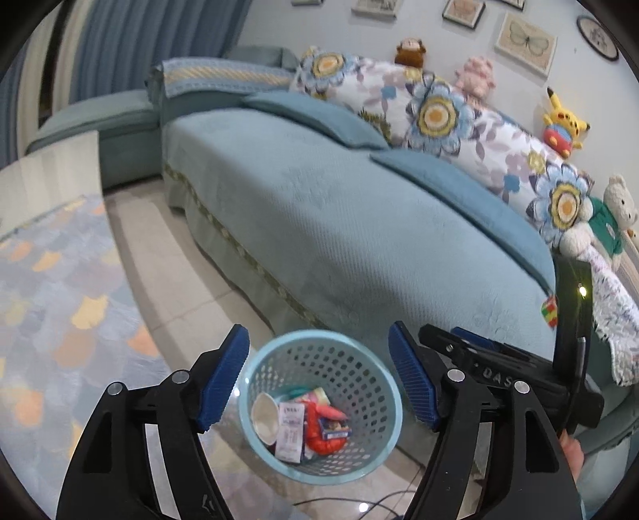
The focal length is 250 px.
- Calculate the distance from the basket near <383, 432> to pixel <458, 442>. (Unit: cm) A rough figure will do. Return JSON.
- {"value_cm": 38}
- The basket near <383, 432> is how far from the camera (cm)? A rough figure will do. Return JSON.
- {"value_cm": 34}
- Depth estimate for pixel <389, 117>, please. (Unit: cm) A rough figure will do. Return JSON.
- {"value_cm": 79}
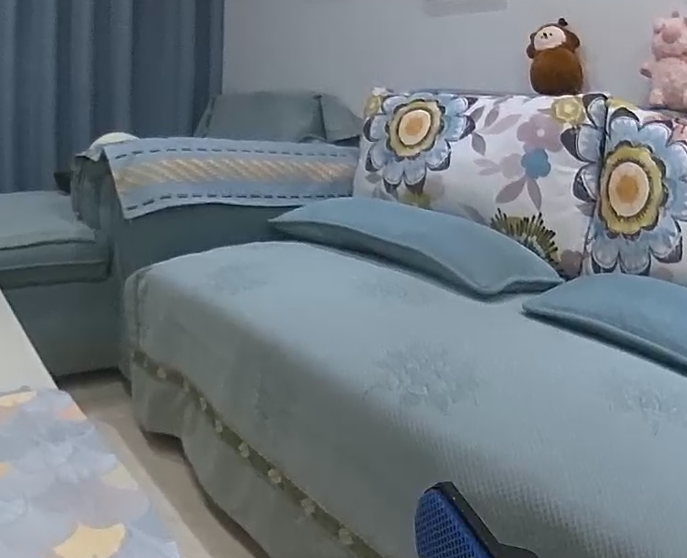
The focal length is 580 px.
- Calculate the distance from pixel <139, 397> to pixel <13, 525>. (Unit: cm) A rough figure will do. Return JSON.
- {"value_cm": 87}
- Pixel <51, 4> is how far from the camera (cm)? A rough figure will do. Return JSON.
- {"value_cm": 198}
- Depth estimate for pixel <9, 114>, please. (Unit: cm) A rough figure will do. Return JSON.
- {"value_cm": 197}
